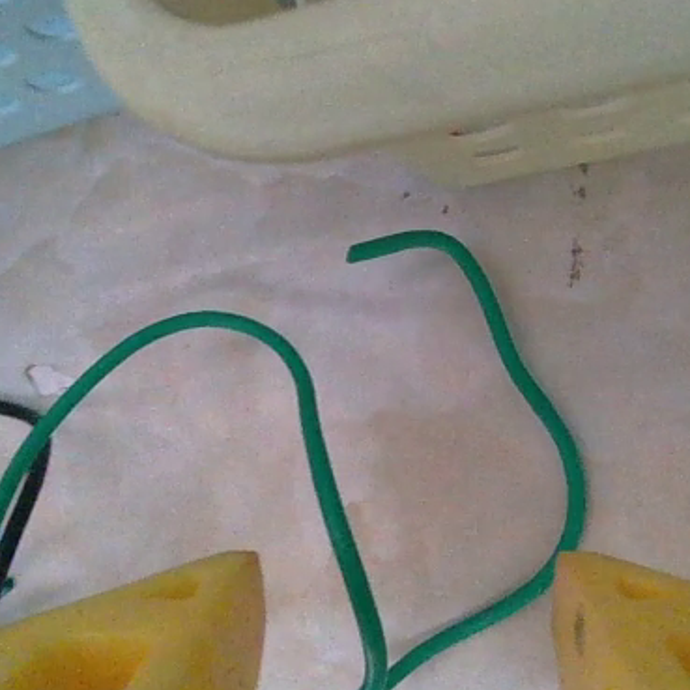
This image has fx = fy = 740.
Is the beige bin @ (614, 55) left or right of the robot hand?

right

